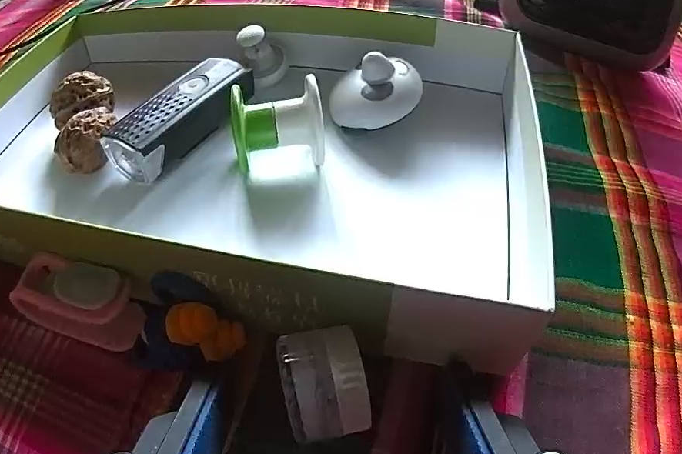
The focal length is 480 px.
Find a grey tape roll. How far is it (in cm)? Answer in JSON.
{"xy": [327, 385], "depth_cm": 10.1}
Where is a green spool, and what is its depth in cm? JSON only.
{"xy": [265, 124], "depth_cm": 15.9}
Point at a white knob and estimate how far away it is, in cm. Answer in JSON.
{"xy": [377, 92], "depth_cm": 17.6}
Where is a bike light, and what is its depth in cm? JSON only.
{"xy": [173, 119], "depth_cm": 16.5}
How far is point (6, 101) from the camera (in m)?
0.19
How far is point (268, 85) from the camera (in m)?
0.21
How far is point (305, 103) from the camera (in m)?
0.16
